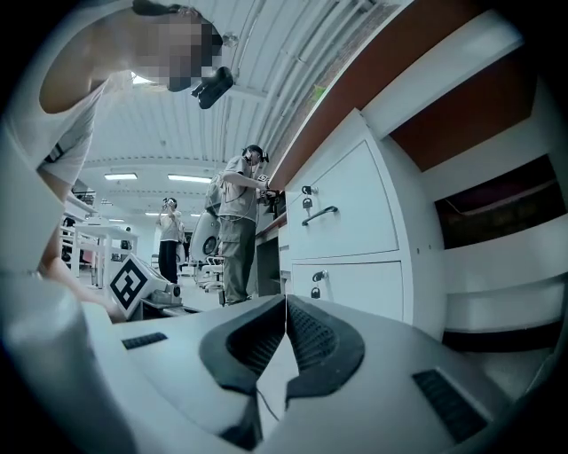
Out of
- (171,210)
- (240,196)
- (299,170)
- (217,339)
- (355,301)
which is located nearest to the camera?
(217,339)

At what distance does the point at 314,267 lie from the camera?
295 millimetres

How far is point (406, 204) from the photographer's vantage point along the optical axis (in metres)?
0.148

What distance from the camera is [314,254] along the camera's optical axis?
0.977 feet

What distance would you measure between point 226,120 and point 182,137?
3.605ft

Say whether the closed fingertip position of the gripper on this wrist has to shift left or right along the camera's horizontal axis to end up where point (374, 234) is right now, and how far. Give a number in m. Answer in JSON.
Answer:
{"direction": "right", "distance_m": 0.131}

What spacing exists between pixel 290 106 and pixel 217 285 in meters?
3.020

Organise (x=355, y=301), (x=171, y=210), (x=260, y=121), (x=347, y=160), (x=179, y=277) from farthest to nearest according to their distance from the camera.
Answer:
(x=179, y=277)
(x=171, y=210)
(x=260, y=121)
(x=347, y=160)
(x=355, y=301)

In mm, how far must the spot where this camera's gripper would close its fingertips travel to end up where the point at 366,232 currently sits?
152

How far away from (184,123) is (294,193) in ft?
10.017

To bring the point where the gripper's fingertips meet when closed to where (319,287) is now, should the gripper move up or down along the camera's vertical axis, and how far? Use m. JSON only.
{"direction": "down", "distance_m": 0.079}

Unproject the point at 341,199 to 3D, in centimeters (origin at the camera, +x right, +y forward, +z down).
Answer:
(10.0, 22.8, -5.0)

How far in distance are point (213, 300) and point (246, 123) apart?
9.788ft

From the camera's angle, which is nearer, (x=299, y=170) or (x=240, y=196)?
(x=299, y=170)

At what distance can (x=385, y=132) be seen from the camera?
15.2 centimetres

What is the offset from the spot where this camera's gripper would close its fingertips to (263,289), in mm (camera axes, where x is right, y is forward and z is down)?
(-225, 1196, 589)

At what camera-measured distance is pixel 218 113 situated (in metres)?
1.814

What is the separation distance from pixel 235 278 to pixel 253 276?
46.2 cm

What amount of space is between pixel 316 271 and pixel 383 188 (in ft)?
0.694

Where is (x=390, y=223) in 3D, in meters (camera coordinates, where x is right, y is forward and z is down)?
(0.134, 0.146, -0.006)

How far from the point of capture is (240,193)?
1034 millimetres

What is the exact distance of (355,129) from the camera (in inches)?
7.41

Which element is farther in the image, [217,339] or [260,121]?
[260,121]

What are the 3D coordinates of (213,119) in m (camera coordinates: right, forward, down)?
(-1.333, 1.899, -2.004)

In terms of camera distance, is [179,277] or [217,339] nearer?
[217,339]

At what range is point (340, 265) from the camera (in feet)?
0.737

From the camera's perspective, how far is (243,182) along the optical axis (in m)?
1.005
